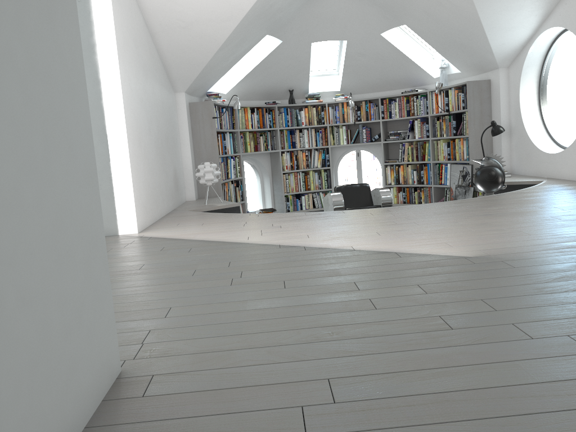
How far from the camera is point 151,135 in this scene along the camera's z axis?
510 centimetres

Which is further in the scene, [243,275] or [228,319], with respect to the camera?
[243,275]

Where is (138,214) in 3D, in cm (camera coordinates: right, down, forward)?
(-131, 11, 437)

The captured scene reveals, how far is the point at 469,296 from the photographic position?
1963 millimetres

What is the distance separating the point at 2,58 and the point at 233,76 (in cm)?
720

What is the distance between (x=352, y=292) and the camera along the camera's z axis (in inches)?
84.4

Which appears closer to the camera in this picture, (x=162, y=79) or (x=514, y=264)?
(x=514, y=264)

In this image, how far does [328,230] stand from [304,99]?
583 centimetres

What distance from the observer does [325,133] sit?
8.98 metres

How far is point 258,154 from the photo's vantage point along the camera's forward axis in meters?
8.81

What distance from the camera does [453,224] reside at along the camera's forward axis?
355cm

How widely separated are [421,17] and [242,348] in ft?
19.9

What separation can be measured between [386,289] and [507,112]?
572 centimetres

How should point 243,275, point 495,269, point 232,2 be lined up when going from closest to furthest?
point 495,269, point 243,275, point 232,2

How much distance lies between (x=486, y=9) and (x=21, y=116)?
574 centimetres

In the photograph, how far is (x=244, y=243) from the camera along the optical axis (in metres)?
3.46

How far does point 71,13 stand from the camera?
137 cm

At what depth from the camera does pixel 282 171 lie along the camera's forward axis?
343 inches

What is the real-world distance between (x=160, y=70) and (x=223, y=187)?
2.22 m

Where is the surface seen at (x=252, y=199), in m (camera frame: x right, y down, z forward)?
(-2.14, -0.06, 29.86)

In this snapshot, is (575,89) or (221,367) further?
(575,89)

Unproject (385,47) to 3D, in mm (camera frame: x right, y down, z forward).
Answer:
(1541, -2425, 7875)

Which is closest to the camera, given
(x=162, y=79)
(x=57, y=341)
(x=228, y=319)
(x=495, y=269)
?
(x=57, y=341)
